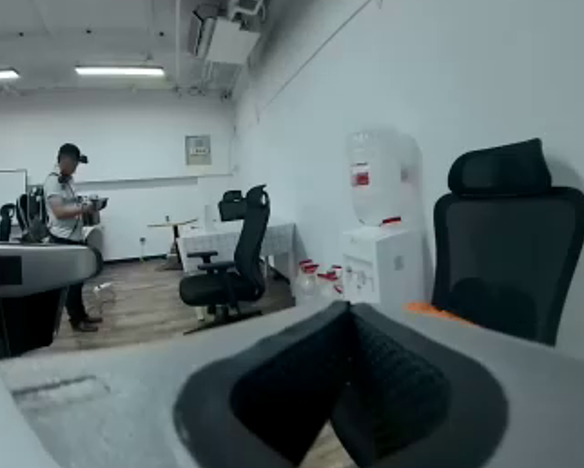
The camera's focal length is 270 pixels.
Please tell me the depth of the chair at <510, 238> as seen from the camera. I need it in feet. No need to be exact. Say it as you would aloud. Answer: two feet
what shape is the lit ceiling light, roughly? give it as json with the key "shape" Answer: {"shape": "long rectangle"}
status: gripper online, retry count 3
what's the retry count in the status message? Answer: it's 3
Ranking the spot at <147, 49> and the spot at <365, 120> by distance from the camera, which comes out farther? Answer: the spot at <147, 49>
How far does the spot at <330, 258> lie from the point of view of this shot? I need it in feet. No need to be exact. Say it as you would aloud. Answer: seven feet
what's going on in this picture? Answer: it's a wide view of a white-walled room with black office chairs, a water dispenser, a table with a light cloth on it, and a person in a dark cap standing on the left.
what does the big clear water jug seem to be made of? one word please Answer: plastic
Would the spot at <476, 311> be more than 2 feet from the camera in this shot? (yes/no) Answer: yes
